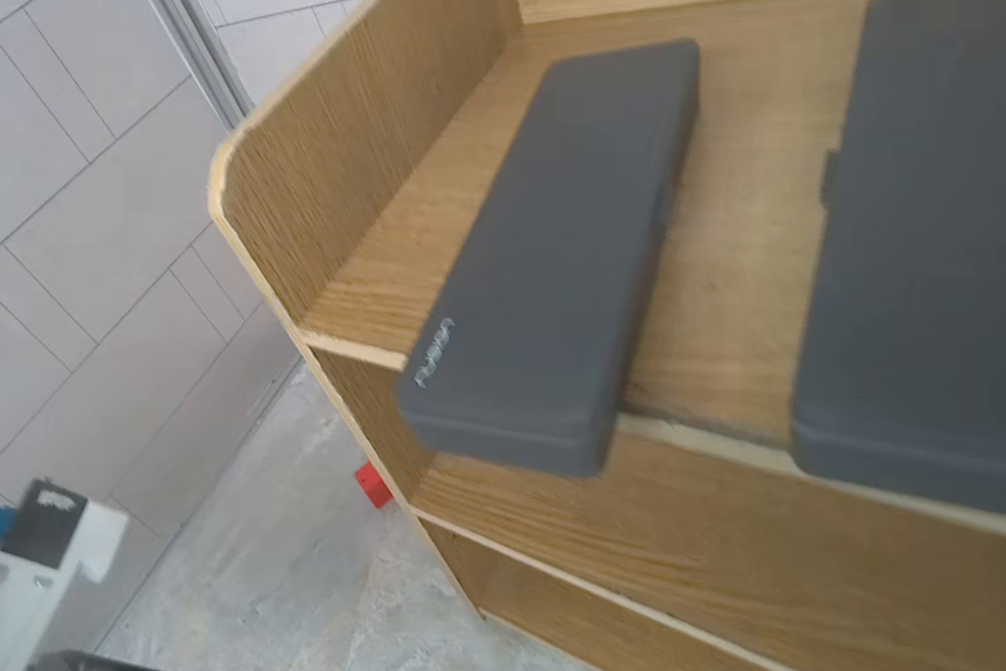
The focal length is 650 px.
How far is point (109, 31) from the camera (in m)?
0.68
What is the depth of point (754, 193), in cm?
24.7
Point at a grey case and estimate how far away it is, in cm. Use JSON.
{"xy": [505, 392], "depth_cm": 20.1}
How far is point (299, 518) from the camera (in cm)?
66.6
